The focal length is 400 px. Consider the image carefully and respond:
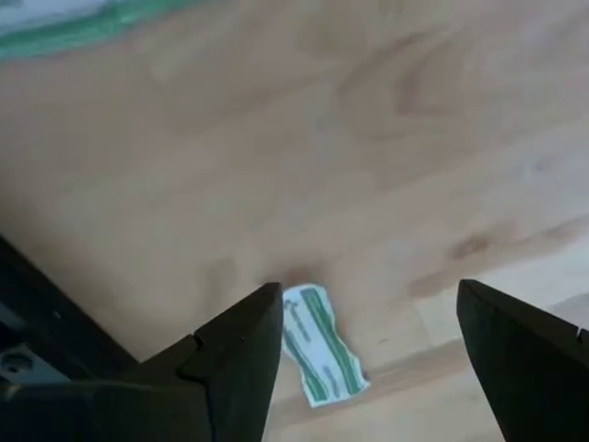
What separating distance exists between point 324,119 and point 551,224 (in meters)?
0.102

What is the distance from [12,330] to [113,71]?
3.93 inches

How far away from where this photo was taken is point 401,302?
0.564 ft

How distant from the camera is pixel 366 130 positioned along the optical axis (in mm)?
129

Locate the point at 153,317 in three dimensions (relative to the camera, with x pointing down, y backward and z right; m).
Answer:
(0.040, -0.172, -0.058)

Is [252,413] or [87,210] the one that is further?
[87,210]

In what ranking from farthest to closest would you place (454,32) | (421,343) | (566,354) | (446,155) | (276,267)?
(421,343)
(276,267)
(446,155)
(454,32)
(566,354)

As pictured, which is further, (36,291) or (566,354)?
(36,291)

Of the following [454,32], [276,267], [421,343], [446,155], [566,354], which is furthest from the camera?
[421,343]

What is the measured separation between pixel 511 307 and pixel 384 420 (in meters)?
0.172

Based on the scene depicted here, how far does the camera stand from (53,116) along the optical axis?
4.96 inches

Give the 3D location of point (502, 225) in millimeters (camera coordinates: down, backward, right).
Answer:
(2, -151, 83)

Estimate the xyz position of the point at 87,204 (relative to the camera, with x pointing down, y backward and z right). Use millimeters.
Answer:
(-6, -142, -70)

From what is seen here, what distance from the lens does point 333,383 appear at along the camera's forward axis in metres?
0.197

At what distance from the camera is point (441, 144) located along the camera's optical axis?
13.2 centimetres

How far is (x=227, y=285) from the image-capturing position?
16.3 centimetres

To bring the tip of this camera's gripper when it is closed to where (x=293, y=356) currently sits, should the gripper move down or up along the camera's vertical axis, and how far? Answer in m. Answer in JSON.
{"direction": "down", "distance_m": 0.043}

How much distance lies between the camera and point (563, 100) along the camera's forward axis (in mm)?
124

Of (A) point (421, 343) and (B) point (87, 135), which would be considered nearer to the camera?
(B) point (87, 135)

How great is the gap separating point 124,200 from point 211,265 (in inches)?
1.54

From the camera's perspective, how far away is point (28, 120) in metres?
0.127

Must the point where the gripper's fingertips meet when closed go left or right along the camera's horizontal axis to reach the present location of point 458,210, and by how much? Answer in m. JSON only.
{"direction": "right", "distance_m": 0.042}

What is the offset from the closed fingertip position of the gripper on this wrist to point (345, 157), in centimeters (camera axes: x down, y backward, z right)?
(-4.2, -2.6, -0.3)

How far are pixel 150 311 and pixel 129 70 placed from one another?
0.096m

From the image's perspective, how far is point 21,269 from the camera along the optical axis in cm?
15.0

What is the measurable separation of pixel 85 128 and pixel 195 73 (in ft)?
0.129

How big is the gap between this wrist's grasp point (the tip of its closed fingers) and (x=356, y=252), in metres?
0.049
